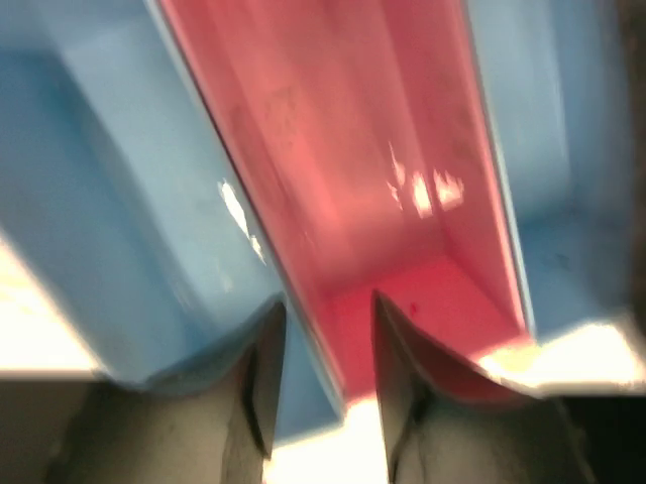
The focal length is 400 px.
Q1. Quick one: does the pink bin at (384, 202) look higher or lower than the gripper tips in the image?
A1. The pink bin at (384, 202) is higher in the image.

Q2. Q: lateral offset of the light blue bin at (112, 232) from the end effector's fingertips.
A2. It comes to 9.1 cm to the left.

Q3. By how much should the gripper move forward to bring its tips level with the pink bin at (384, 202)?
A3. 5.8 cm in the pointing direction.

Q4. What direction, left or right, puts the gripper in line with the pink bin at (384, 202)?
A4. My answer: right.

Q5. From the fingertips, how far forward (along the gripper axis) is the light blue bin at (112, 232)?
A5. About 3.0 cm, forward only.

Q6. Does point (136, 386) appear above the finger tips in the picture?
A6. No.

